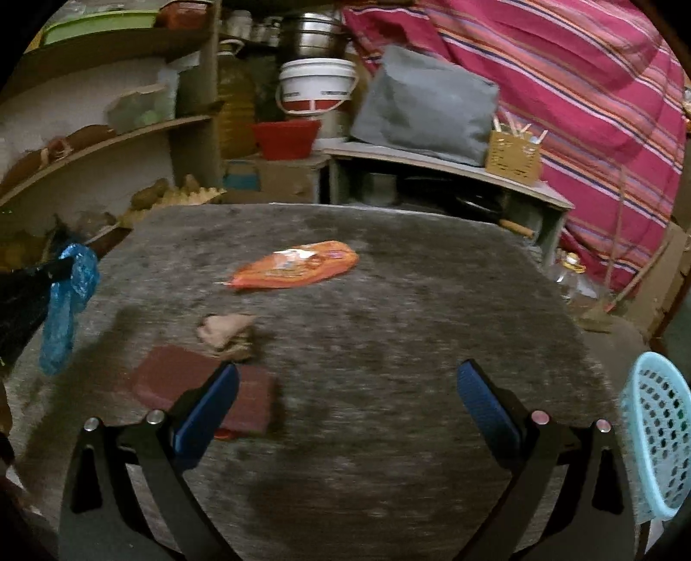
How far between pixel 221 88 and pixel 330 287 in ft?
2.816

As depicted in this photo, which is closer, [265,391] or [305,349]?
[265,391]

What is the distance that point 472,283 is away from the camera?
0.966 feet

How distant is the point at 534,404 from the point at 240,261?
0.355 metres

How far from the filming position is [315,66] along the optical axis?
2.322 feet

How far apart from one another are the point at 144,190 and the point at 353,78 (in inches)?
33.51

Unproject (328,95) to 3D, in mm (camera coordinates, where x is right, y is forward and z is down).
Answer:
(-68, 789, -682)

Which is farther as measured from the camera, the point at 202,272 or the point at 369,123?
the point at 369,123

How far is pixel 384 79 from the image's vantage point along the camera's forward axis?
0.678m

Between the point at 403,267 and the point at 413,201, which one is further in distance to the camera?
the point at 413,201

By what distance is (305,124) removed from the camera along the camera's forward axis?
70.3cm

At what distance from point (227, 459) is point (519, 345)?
26.4cm

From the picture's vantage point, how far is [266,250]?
343mm

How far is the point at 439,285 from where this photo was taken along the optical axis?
0.288 metres

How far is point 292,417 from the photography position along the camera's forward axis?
16.5 centimetres

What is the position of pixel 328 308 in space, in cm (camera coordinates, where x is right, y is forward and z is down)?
(-1.7, 25.8, 2.4)

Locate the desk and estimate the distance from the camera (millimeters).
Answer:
[388,280], 295 millimeters

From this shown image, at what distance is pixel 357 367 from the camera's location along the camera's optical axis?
0.202 m
